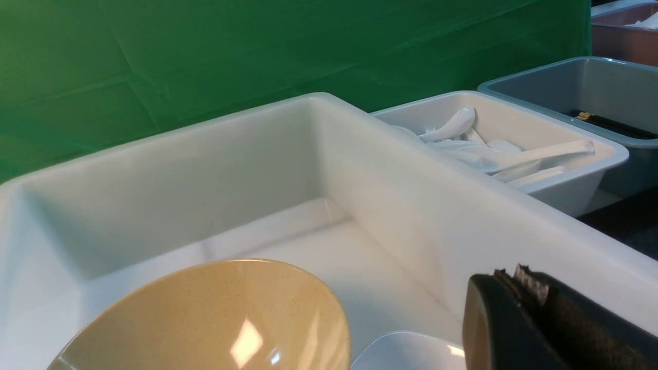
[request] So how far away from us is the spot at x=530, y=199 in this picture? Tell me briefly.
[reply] The depth is 0.321 metres.
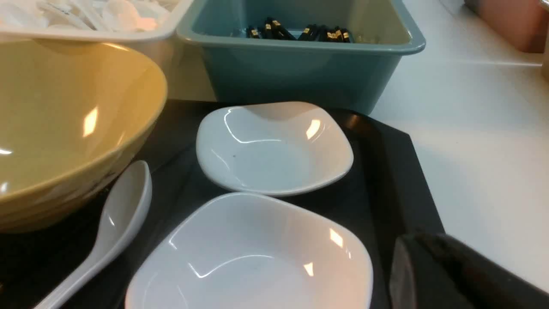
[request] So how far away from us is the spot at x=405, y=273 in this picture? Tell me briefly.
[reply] The depth is 0.090 metres.
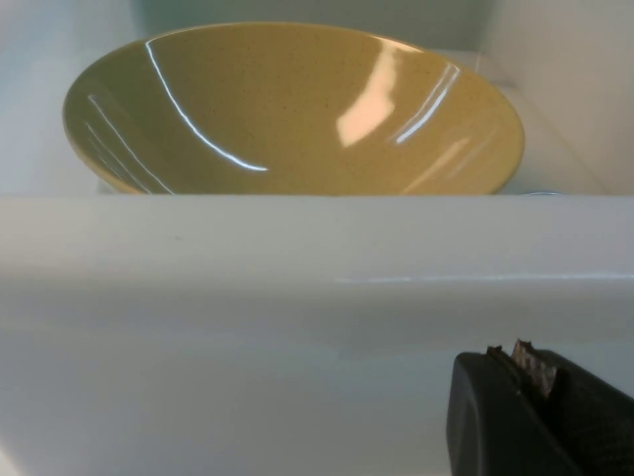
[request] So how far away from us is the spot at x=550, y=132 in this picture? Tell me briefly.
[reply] The depth is 0.492 metres.
